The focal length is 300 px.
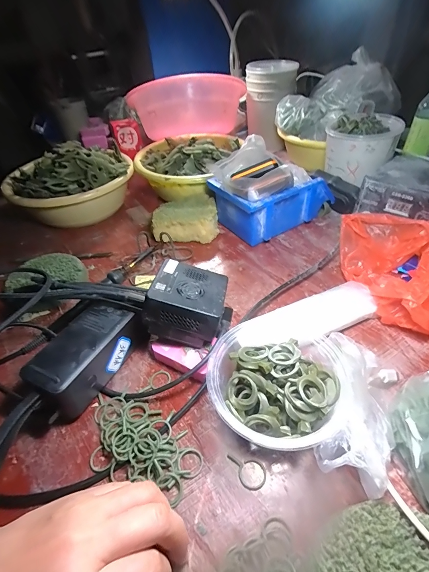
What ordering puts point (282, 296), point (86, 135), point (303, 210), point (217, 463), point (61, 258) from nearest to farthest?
point (217, 463) → point (282, 296) → point (61, 258) → point (303, 210) → point (86, 135)

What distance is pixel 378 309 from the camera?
0.341 meters

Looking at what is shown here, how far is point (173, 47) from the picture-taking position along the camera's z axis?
880 mm

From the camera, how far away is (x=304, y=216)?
503mm

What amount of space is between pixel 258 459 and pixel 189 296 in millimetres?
158

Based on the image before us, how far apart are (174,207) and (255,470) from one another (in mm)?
400

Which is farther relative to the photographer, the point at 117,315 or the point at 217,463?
the point at 117,315

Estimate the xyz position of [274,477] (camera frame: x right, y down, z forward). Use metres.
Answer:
(0.049, 0.157, 0.244)

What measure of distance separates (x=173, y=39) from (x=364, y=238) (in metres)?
0.843

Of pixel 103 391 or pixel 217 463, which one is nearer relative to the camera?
pixel 217 463

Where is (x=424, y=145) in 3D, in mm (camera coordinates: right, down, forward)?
(372, -250, 526)

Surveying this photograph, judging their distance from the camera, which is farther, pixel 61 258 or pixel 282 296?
pixel 61 258

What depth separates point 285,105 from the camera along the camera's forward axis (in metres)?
0.627

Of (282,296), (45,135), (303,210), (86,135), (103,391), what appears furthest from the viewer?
(45,135)

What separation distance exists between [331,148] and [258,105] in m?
0.302

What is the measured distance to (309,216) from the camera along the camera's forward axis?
0.514 meters

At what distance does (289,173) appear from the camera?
0.389 meters

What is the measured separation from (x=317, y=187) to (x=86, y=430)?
0.451m

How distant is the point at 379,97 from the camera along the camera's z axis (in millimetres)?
593

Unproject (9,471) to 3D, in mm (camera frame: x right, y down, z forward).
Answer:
(-178, 162, 259)

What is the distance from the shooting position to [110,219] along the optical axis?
0.570 m

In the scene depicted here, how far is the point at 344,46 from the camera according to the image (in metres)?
1.046

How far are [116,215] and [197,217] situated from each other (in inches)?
7.79
